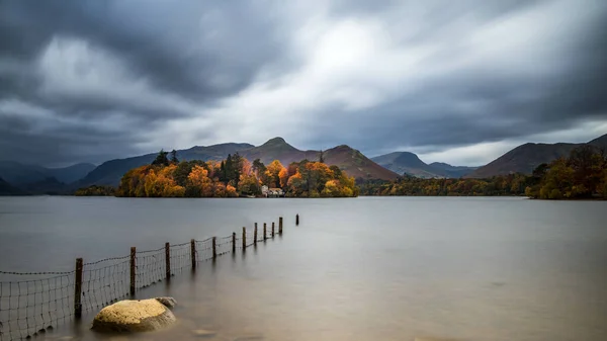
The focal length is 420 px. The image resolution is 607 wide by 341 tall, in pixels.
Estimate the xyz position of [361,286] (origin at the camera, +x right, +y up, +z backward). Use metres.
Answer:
(2.87, -5.74, -20.95)

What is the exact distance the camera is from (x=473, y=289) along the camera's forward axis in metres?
20.0

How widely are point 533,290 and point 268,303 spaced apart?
12.5m

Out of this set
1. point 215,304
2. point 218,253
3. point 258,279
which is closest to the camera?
point 215,304

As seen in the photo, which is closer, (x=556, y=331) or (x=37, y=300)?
(x=556, y=331)

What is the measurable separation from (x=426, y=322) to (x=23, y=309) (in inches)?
601

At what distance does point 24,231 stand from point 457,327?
57.2 metres

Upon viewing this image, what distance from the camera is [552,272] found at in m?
24.6

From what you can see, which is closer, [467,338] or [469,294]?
[467,338]

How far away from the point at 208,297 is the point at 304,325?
5563mm

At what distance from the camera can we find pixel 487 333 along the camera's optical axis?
13.7 m

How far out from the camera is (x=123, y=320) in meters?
13.1

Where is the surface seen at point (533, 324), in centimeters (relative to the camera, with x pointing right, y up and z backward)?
(799, -534, -1475)

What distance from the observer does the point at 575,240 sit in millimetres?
41750

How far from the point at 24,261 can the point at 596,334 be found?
33758 millimetres

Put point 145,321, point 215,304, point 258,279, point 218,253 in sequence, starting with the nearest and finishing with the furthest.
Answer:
point 145,321 → point 215,304 → point 258,279 → point 218,253

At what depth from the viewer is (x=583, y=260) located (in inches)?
1142

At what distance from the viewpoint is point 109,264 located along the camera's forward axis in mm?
28516

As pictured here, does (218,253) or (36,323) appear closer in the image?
(36,323)

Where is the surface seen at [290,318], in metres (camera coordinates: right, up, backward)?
(-0.46, -5.34, -15.36)

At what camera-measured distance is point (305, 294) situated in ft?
63.3

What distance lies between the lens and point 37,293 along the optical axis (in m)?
19.1

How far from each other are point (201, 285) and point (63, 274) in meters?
9.77
